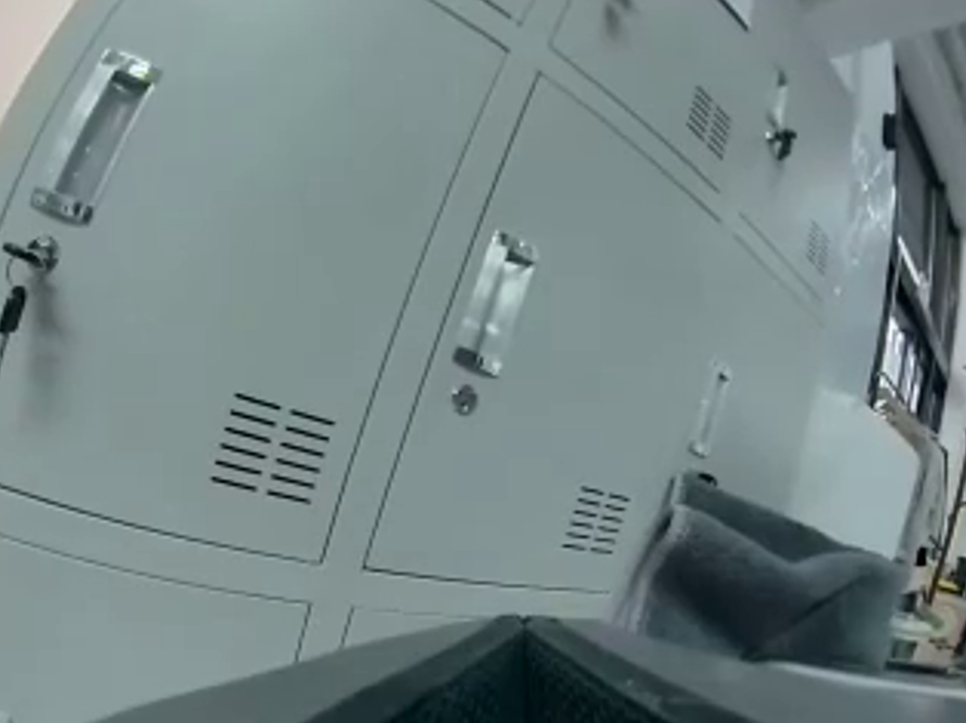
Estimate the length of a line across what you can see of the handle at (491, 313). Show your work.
Real span ≈ 10.7 cm
Edges: (474, 368), (516, 239)
Apparent span = √((516 - 474)² + (368 - 239)²) = 136 px
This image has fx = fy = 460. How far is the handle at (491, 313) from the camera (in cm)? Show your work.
Distance from the camera = focal length × real span / apparent span = 460 × 10.7 / 136 = 36.2 cm
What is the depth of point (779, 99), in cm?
52.2
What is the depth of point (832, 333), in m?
0.65
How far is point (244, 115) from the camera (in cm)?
24.4
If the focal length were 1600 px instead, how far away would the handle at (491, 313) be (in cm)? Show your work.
Distance from the camera = focal length × real span / apparent span = 1600 × 10.7 / 136 = 125.9 cm
